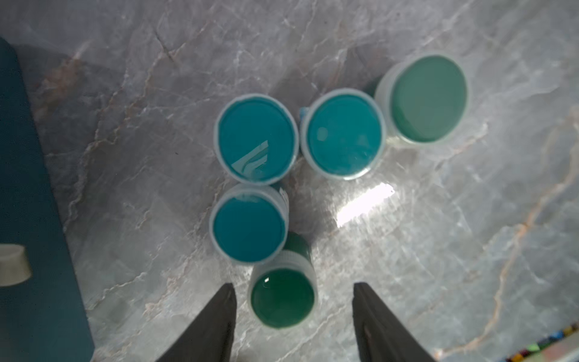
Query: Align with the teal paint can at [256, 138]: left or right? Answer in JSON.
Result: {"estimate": "left"}
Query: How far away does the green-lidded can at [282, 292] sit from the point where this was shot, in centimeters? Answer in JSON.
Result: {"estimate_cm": 9.2}
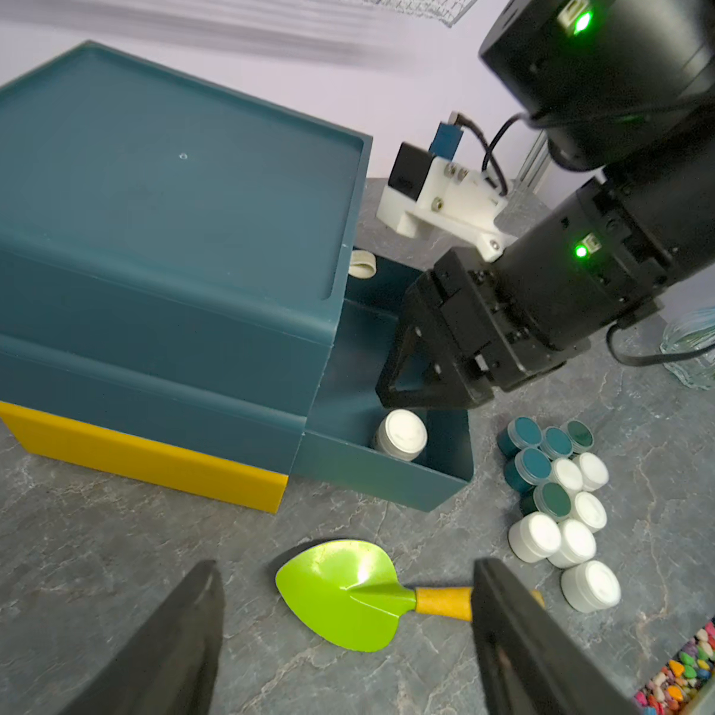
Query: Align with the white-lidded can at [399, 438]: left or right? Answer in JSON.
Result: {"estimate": "right"}
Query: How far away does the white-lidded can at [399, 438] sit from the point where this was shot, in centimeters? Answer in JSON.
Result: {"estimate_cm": 30.1}
